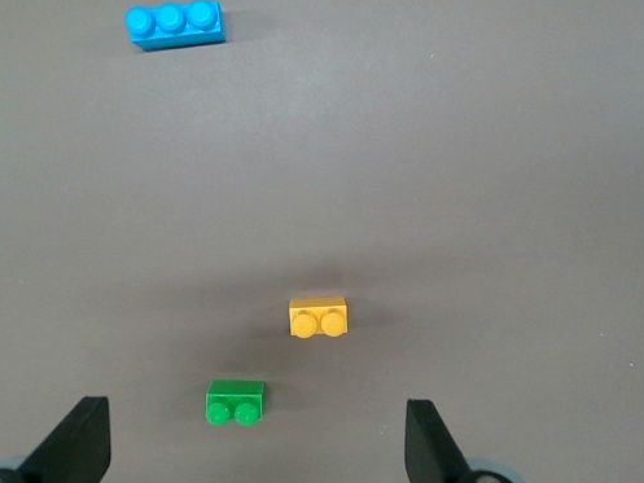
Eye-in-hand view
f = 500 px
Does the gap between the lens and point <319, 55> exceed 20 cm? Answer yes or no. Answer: yes
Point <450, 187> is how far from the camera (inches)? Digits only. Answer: 22.5
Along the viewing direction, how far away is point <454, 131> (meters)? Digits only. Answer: 0.559
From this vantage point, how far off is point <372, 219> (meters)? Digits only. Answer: 0.573
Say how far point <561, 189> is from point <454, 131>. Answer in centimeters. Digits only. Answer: 14.1
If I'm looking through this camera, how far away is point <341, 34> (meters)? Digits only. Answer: 0.532
